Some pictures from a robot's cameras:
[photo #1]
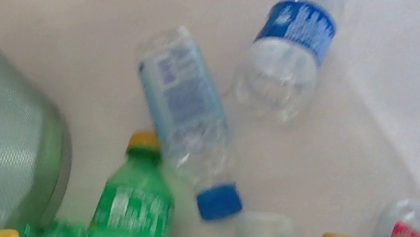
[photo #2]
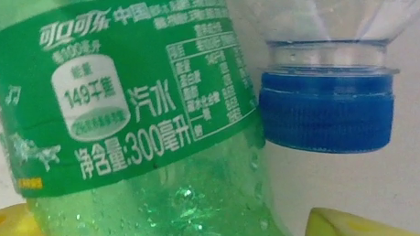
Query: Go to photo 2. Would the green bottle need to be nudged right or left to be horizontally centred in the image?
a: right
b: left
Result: a
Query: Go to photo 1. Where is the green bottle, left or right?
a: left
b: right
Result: a
